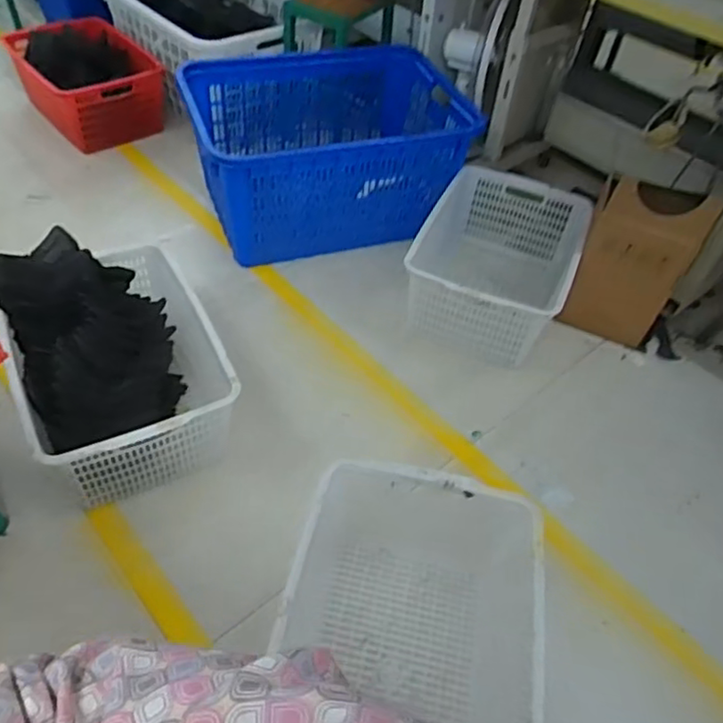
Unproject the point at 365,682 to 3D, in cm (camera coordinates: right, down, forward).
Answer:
(0.6, 58.3, 112.5)

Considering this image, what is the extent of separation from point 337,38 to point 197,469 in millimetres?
1518

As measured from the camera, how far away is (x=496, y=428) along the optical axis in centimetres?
147.8

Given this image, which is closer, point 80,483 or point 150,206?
point 80,483

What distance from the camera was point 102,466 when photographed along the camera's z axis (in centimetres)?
116.8

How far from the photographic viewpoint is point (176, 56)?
6.684 ft

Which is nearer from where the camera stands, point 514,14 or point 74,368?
point 74,368

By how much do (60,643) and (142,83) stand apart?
5.612ft

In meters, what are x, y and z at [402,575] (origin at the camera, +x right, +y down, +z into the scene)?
(0.078, 0.419, 1.217)

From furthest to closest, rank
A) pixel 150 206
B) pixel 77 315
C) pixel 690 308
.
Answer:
pixel 150 206 → pixel 690 308 → pixel 77 315

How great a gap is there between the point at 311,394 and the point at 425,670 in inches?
28.05

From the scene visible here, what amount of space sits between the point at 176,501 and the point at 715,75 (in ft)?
5.01

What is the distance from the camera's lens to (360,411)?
4.977ft

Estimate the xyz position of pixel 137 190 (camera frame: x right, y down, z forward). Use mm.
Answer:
(-703, -533, 1956)

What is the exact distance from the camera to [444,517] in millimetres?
1160

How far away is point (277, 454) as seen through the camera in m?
1.20

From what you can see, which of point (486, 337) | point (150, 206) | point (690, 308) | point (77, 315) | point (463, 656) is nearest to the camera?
point (463, 656)

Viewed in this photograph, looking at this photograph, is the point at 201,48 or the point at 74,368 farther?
the point at 201,48

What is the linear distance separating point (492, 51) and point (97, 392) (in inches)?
57.22

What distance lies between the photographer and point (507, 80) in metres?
1.82

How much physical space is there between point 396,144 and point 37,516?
48.02 inches

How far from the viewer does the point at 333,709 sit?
229mm

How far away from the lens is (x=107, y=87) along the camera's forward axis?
1.98m
